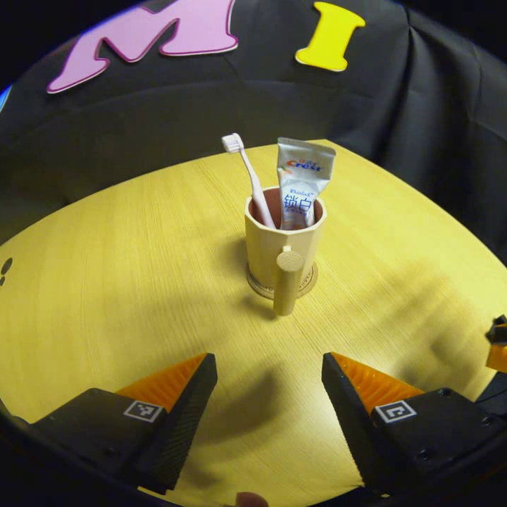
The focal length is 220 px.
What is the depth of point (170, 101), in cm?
29.7
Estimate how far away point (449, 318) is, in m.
0.230
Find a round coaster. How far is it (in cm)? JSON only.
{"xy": [307, 284], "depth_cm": 26.7}
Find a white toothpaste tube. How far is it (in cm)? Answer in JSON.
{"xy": [303, 157], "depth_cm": 17.5}
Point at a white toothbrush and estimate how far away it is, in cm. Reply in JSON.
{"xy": [232, 139], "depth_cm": 17.9}
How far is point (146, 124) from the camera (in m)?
0.316
